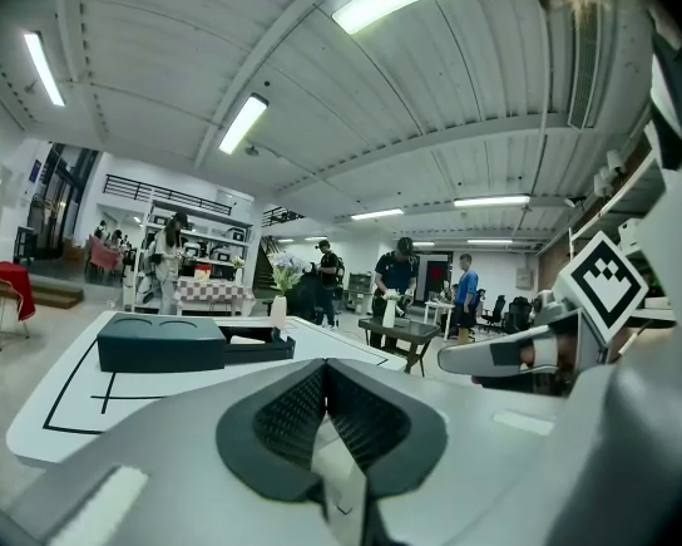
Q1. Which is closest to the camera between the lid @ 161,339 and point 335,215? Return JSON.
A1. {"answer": "lid @ 161,339"}

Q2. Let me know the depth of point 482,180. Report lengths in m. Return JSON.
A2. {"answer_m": 2.60}

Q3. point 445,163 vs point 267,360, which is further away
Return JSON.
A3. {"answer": "point 445,163"}

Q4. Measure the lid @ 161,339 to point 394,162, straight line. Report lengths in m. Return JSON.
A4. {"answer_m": 3.29}

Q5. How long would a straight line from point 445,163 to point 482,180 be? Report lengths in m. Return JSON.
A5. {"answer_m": 0.80}

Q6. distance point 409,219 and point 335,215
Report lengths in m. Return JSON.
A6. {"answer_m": 2.06}

